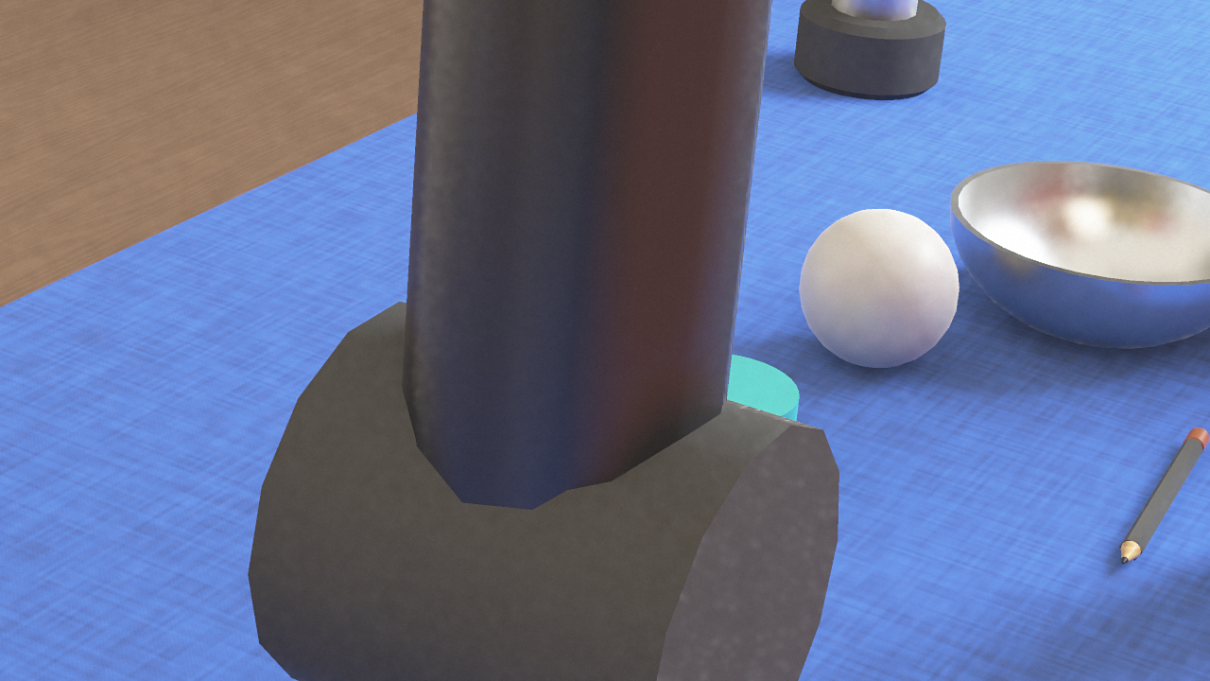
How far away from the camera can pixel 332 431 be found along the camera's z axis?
0.539 meters

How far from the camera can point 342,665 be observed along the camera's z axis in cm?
54.7

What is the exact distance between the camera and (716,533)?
1.673 feet

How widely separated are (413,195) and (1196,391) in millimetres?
472

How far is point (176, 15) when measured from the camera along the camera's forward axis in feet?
10.586

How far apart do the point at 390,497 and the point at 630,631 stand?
0.061 m

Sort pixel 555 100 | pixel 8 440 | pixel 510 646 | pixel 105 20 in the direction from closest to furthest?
pixel 555 100, pixel 510 646, pixel 8 440, pixel 105 20

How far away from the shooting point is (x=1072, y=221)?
100.6 centimetres

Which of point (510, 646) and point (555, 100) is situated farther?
point (510, 646)

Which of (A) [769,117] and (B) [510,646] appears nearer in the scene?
(B) [510,646]

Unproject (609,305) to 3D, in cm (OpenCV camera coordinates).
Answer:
(0.1, -0.7, 50.0)

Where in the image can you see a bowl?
[1088, 239]

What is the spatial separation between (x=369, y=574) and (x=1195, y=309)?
18.26 inches

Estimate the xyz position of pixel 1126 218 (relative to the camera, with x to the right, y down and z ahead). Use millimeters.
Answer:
(206, -48, 1004)

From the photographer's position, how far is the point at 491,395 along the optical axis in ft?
1.679

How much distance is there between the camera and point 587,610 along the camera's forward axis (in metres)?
0.508

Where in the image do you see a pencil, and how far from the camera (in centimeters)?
(1164, 495), 82.8 centimeters

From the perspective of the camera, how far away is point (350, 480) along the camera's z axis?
1.753 ft

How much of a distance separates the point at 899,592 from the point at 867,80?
0.445 m
